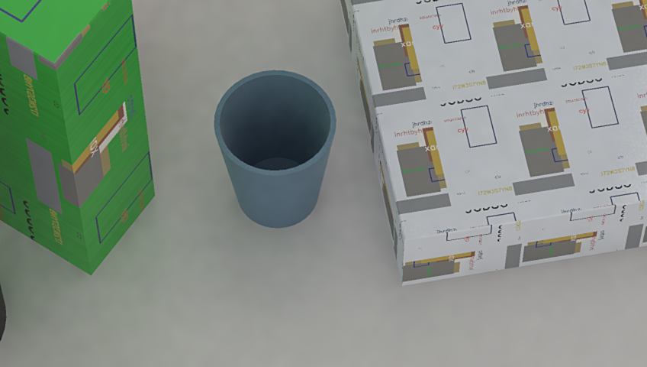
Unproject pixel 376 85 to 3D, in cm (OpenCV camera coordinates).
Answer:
(2.9, -5.4, 146.7)

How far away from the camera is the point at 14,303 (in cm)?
146.2

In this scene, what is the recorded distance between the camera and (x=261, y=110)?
1.466 m

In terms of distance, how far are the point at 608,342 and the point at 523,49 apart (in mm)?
169

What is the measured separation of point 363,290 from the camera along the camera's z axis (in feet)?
4.806

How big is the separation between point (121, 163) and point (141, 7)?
0.530 ft

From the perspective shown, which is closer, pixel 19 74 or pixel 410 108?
pixel 19 74

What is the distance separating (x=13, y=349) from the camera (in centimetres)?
144.8

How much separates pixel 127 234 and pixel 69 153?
13.8cm

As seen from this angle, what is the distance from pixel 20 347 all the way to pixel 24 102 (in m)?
0.170

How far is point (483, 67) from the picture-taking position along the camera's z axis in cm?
147.2

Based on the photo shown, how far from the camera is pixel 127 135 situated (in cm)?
141.0

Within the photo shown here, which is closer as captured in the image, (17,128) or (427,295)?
(17,128)

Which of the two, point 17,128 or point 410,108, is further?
point 410,108

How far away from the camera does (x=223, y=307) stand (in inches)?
57.48

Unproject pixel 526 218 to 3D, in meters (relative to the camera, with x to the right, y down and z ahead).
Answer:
(0.108, 0.019, 1.426)

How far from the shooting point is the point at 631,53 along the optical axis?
4.844ft
